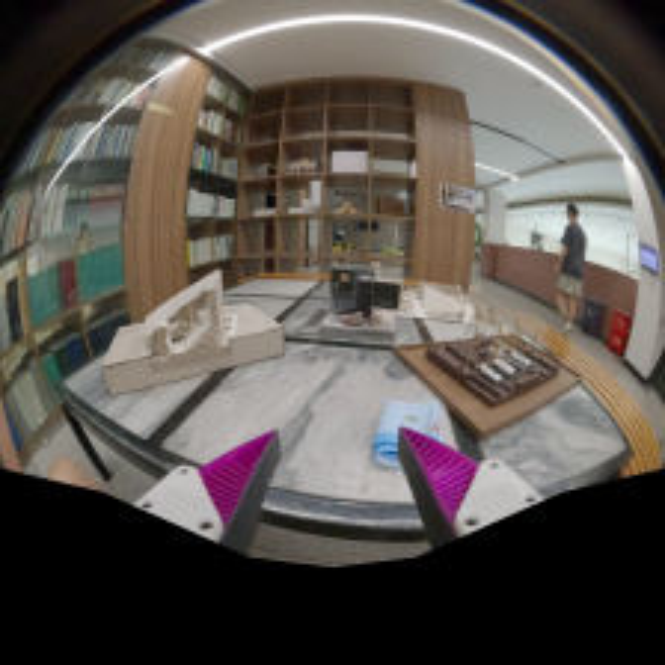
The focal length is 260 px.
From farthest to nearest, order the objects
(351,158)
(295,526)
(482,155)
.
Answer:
1. (482,155)
2. (351,158)
3. (295,526)

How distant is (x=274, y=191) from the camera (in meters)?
3.35

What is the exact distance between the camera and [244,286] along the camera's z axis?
1.79 meters

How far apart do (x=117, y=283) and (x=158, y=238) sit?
52.6 cm

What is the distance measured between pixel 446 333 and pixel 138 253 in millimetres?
2059

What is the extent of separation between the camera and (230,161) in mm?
2439

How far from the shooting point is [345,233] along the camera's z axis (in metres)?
7.07

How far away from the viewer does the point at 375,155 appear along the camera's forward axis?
9.668ft

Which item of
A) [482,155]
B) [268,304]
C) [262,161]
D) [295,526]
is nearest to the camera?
[295,526]

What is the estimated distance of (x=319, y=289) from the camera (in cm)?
167.2

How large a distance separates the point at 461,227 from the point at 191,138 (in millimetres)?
3044

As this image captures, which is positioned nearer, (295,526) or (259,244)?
(295,526)

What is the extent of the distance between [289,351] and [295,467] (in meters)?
0.45

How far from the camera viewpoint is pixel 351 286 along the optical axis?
1.08 m

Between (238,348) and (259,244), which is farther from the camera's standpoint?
(259,244)

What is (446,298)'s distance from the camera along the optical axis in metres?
1.31

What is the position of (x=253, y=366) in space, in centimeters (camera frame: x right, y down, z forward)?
(-21.9, 9.6, 69.4)

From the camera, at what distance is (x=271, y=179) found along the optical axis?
2.78 m

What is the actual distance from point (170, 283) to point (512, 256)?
7.26 metres

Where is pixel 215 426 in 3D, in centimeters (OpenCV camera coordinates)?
(-23.3, 18.6, 45.3)

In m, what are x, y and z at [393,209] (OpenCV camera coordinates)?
(0.783, -1.591, 3.046)

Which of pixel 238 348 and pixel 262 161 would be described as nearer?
pixel 238 348

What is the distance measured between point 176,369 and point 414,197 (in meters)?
3.18
